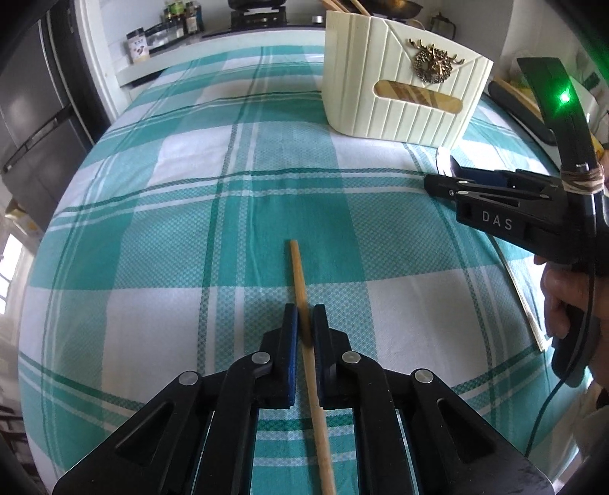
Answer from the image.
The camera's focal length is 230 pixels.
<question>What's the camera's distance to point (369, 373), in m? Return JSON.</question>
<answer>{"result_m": 0.07}</answer>
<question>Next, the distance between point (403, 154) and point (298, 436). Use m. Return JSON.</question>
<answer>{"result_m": 0.24}</answer>
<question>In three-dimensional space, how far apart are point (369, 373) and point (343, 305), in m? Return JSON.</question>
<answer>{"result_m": 0.06}</answer>
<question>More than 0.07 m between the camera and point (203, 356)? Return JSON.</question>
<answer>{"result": true}</answer>
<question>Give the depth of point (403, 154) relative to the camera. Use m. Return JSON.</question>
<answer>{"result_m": 0.20}</answer>
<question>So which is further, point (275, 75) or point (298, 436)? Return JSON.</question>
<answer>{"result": "point (275, 75)"}</answer>
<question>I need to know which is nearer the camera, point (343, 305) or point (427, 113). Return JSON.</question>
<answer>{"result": "point (343, 305)"}</answer>
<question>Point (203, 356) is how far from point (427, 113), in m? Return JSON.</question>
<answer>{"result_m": 0.27}</answer>
